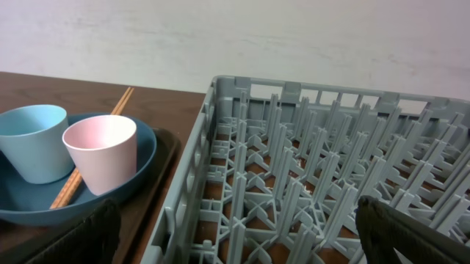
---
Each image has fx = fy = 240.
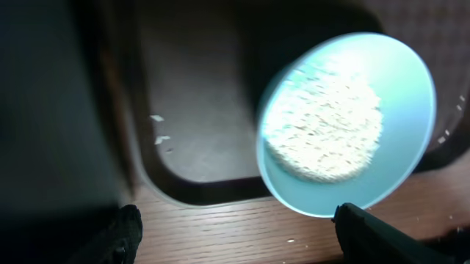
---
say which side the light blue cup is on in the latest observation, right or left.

Right.

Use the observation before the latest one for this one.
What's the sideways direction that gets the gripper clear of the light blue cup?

Right.

